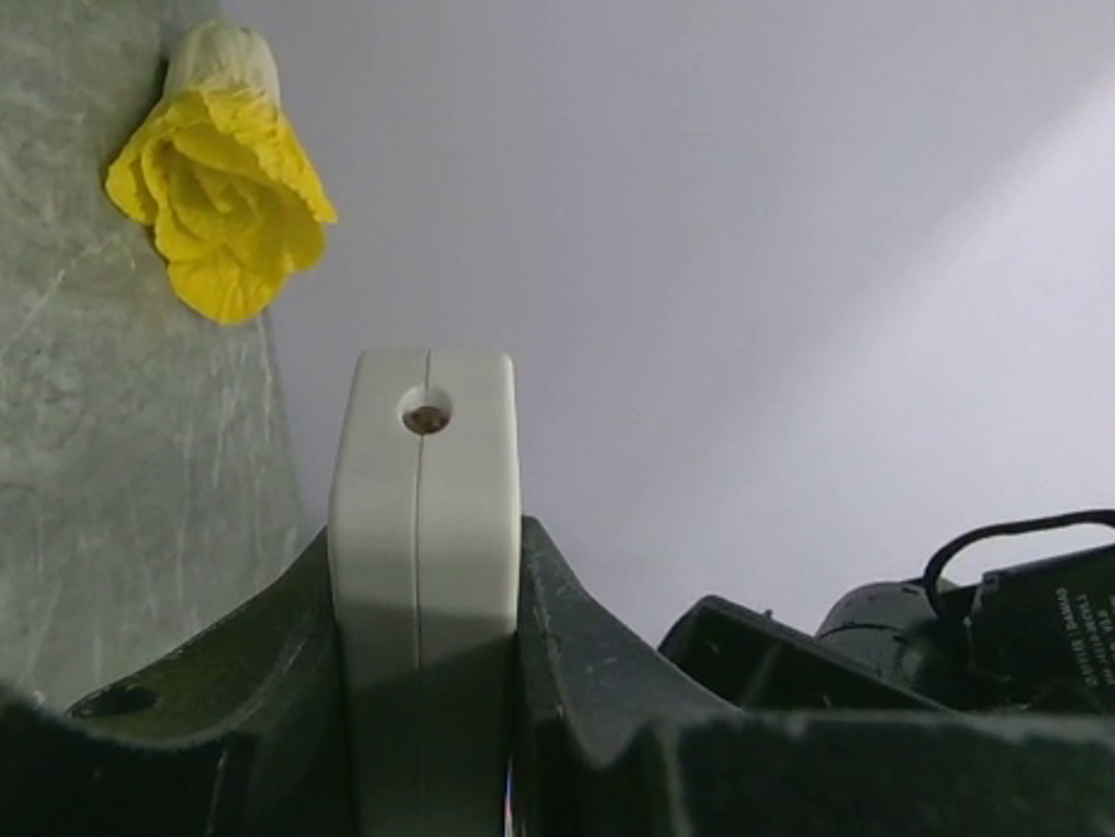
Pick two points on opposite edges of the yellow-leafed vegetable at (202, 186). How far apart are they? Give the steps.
Physical size: about 10.8 cm
Edges: (147, 225), (291, 126)
Apparent size = sqrt((291 - 147)^2 + (225 - 126)^2) = 175 px
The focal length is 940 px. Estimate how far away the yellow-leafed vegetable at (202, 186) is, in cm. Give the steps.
Distance = focal length * physical size / apparent size = 940 * 10.8 / 175 = 58.0 cm
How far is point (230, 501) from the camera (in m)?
0.648
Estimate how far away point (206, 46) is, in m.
0.626
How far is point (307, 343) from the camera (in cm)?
83.9
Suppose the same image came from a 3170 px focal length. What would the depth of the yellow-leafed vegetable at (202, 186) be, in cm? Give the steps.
Distance = focal length * physical size / apparent size = 3170 * 10.8 / 175 = 195.6 cm
